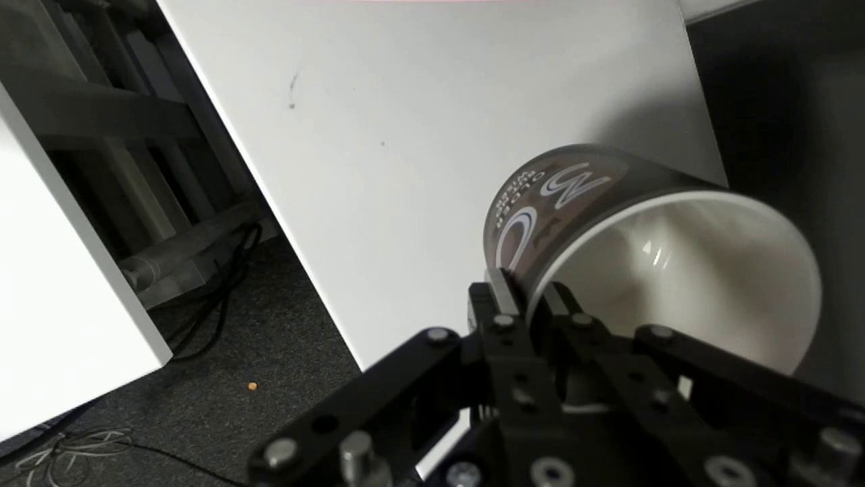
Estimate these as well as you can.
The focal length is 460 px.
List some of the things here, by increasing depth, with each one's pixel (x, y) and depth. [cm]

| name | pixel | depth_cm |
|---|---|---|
| black cable | [236, 271] | 97.5 |
| white cable | [92, 444] | 122.0 |

